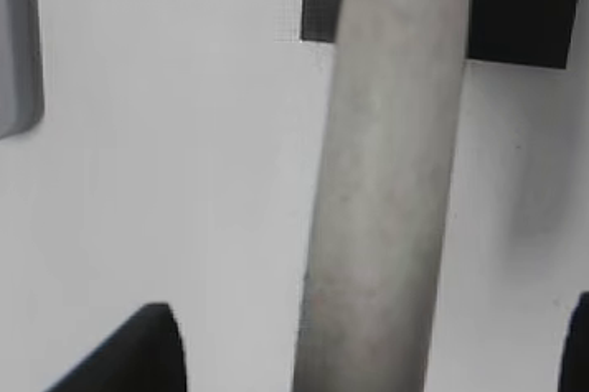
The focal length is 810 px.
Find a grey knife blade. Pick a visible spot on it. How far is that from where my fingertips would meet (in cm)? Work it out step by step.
Where the fingertips would meet: at (375, 366), depth: about 12.1 cm
Grey knife blade: at (380, 246), depth: about 10.6 cm
Ahead = object depth - fingertip depth = 10.6 - 12.1 = -1.5 cm
Right of the fingertips: about 0.1 cm
Down from the fingertips: about -1.9 cm
Distance = sqrt(ahead^2 + right^2 + down^2) = sqrt((-1.5)^2 + 0.1^2 + (-1.9)^2) = 2.4 cm
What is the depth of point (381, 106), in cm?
10.2
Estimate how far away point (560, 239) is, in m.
0.259
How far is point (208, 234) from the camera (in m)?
0.272
